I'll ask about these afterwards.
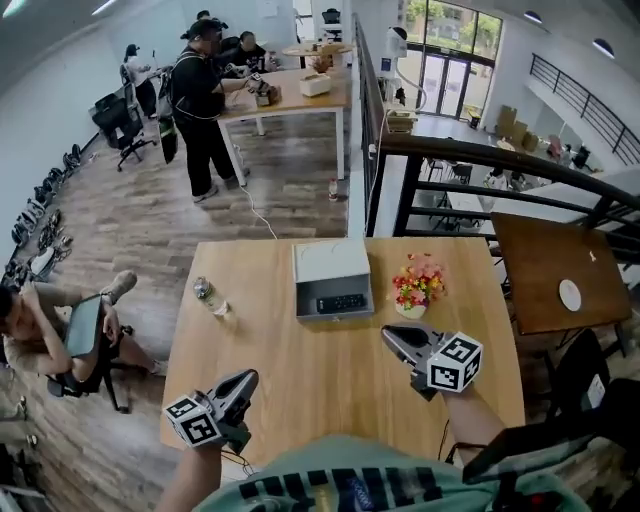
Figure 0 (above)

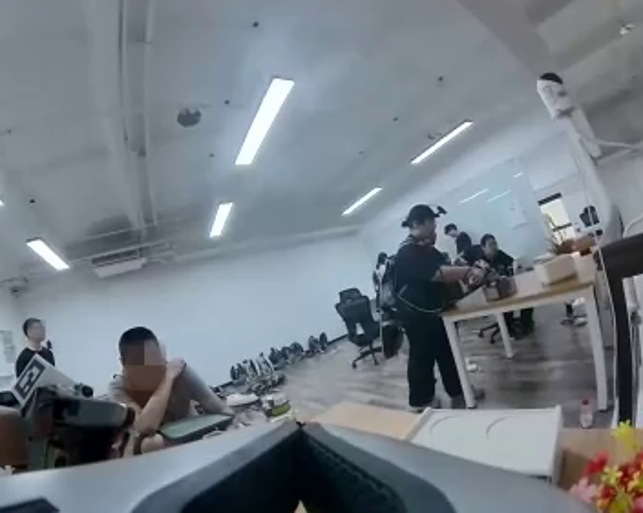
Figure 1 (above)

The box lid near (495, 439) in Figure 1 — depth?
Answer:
approx. 0.32 m
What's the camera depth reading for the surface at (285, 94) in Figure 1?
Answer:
approx. 2.13 m
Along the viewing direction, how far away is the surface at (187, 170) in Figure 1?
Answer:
approx. 3.86 m
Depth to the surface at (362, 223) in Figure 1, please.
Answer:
approx. 6.77 m
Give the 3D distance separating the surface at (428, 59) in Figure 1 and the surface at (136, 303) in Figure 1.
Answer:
approx. 6.24 m
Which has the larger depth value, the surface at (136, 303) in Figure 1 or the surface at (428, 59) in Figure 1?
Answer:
the surface at (136, 303) in Figure 1
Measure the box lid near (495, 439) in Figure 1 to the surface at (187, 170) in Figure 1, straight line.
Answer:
approx. 4.51 m
